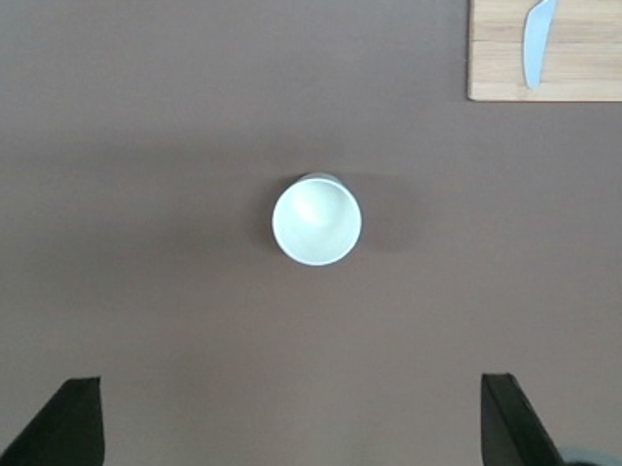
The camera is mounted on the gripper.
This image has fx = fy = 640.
Is the cup at pixel (317, 219)'s width bigger than 0.05 m?
yep
